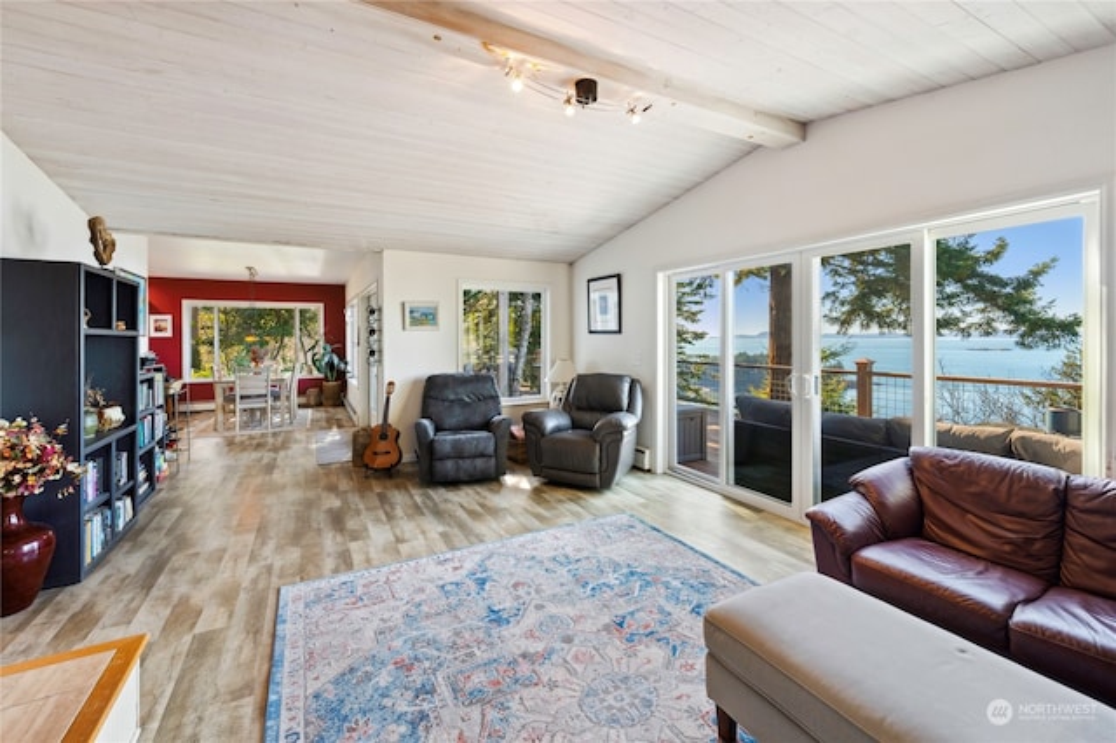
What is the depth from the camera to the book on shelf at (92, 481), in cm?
290.4
